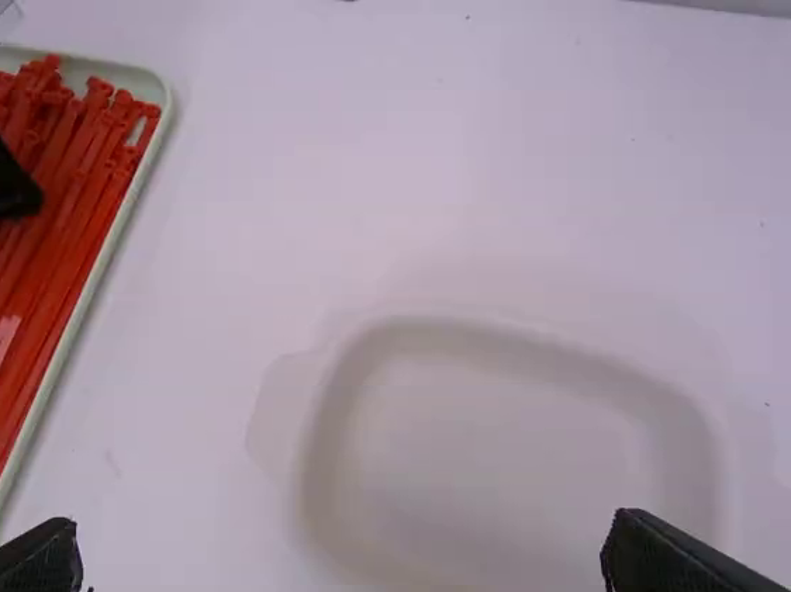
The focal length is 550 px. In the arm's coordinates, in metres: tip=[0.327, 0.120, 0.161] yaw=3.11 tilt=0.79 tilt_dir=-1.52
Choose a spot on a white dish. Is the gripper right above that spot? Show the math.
White dish: pixel (510, 452)
Spot straight below the gripper: (382, 537)
Gap right in the picture: about 0.068 m
Gap up in the picture: about 0.041 m
Picture right, in the arm's axes = (cos(yaw), sin(yaw)) = (cos(3.11), sin(3.11)) = (-1.000, 0.032)
Picture up, in the arm's axes = (-sin(yaw), cos(yaw)) = (-0.032, -1.000)
Move = gap right * picture right + gap up * picture up = 0.068 * (-1.000, 0.032) + 0.041 * (-0.032, -1.000) = (-0.069, -0.039) m
Target = tip + move = (0.327, 0.120) + (-0.069, -0.039) = (0.258, 0.081) m
Distance to move = sqrt((-0.069)^2 + (-0.039)^2) = 0.079 m
Lined up (within 0.02 m)? 0.079 >= 0.02, so no
